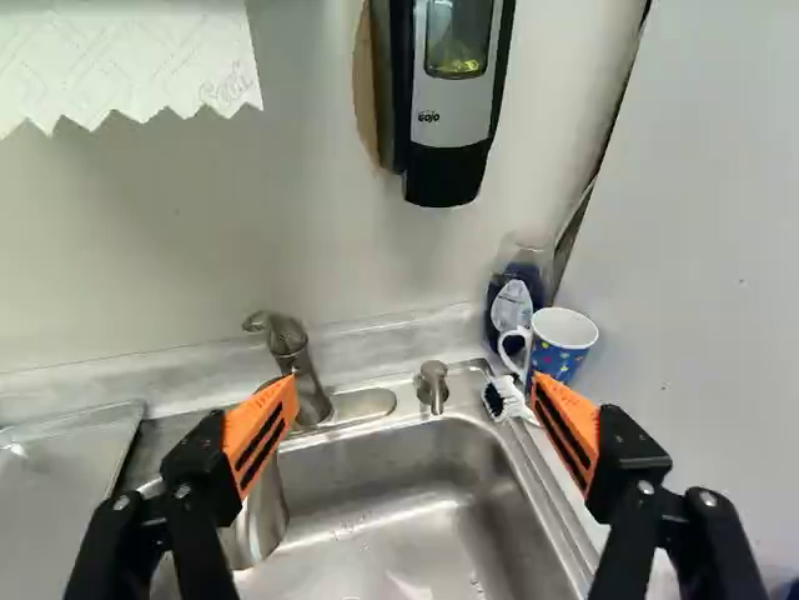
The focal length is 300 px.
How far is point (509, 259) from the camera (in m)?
0.46
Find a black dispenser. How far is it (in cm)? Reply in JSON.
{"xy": [440, 50], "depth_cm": 24.3}
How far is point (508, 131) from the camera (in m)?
0.38
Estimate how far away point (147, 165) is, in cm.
31.8
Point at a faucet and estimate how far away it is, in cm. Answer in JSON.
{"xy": [431, 384], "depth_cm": 47.3}
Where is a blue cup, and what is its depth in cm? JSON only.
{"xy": [558, 338], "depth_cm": 41.2}
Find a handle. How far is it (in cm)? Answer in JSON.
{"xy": [522, 331], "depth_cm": 43.4}
